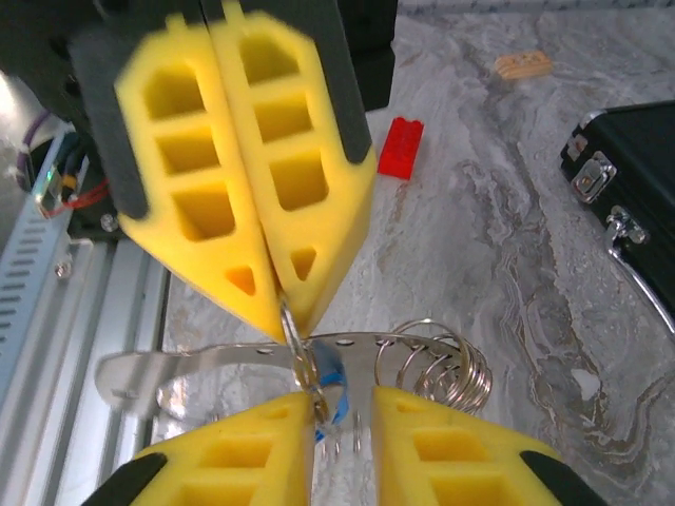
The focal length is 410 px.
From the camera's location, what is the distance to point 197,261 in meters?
0.08

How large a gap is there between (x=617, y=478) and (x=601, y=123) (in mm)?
267

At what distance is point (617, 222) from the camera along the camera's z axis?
320mm

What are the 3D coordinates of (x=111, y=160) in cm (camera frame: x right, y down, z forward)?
(-4.3, -1.7, 7.6)

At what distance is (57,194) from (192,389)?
0.22 metres

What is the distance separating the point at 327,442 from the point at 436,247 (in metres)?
0.18

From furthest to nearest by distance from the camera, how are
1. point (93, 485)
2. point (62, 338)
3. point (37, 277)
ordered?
point (37, 277), point (62, 338), point (93, 485)

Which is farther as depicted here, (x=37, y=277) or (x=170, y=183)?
(x=37, y=277)

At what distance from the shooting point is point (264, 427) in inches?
2.87

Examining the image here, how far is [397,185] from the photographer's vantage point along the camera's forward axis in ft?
1.27

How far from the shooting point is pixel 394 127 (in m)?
0.40

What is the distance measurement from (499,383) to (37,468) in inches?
11.65

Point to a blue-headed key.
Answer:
(334, 382)

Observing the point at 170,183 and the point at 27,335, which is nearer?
the point at 170,183

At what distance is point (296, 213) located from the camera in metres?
0.08

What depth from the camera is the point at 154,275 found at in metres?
0.33

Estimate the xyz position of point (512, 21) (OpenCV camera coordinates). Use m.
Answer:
(0.244, -0.327, 0.575)

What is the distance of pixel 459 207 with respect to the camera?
0.37 metres
